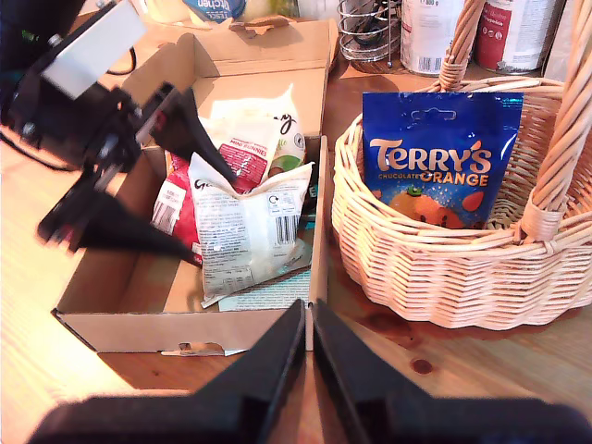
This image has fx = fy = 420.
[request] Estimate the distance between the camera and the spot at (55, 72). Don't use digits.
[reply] twenty-four centimetres
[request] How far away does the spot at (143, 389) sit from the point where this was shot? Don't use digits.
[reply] thirty-three centimetres
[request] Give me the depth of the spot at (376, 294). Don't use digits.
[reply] thirty-three centimetres
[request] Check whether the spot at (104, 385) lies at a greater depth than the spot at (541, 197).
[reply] yes
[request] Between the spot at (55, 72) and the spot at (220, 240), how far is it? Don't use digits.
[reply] seventeen centimetres
